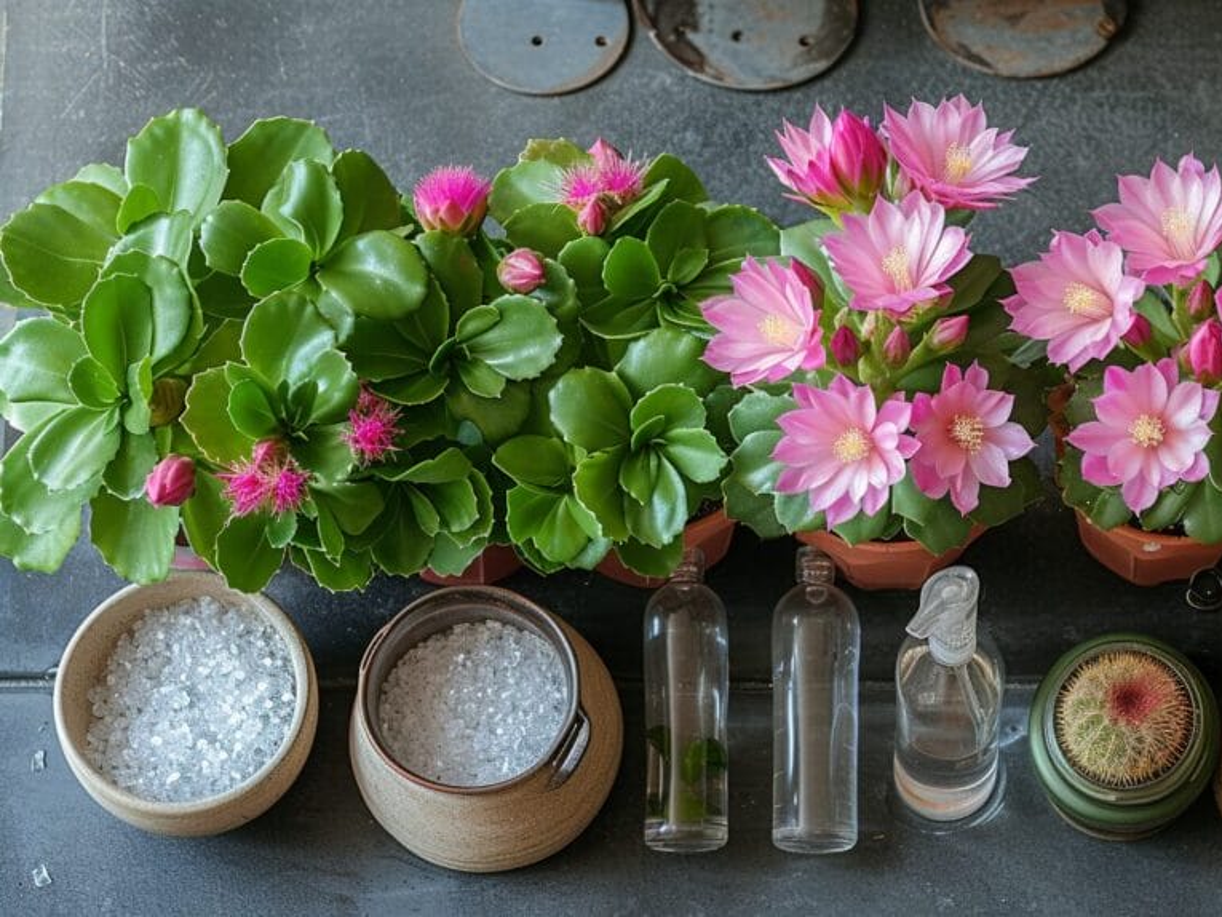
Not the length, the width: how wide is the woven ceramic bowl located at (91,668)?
~12.4 centimeters.
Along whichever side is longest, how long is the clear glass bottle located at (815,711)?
~14.9 centimeters.
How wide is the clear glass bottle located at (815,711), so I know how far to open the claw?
~4.0 centimeters.
